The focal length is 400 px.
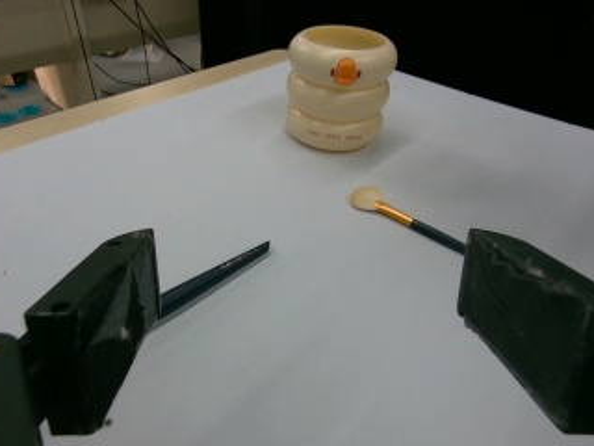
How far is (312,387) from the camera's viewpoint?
0.704ft

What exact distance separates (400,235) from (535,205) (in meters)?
0.142

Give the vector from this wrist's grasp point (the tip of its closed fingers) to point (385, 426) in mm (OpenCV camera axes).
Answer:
(39, 94, 88)

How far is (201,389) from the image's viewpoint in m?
0.208

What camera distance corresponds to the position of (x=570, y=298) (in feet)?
0.229

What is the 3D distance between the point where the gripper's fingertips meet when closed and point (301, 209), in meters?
0.223

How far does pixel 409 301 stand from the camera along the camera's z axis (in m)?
0.267

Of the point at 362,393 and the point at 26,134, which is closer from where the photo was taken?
the point at 362,393

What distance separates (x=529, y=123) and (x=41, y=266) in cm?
54.2

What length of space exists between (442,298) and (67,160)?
1.114 ft

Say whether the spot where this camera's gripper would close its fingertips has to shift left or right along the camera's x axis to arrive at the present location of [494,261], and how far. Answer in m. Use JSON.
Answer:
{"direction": "right", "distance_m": 0.037}

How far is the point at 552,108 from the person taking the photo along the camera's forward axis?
83.6 centimetres

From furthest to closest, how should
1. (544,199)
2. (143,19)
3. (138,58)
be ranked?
(138,58)
(143,19)
(544,199)

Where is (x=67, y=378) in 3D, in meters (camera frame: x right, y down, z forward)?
(-0.035, 0.024, 0.059)

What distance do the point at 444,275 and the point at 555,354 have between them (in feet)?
0.734

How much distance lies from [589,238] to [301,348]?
26.4 cm

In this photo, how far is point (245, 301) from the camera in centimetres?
25.5

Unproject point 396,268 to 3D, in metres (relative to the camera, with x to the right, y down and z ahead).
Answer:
(0.070, 0.032, 0.291)

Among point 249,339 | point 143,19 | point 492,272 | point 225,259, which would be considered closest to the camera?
point 492,272

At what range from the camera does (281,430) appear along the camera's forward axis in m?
0.196

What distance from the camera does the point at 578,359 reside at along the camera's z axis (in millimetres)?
69

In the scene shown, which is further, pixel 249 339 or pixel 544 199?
pixel 544 199

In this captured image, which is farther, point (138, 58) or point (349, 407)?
point (138, 58)

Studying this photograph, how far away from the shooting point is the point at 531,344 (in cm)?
7.8

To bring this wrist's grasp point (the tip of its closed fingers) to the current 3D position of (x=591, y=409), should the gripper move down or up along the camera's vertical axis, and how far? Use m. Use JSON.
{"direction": "down", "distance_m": 0.024}

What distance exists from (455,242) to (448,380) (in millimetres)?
117

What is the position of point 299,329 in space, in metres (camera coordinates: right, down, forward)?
(0.001, 0.064, 0.242)
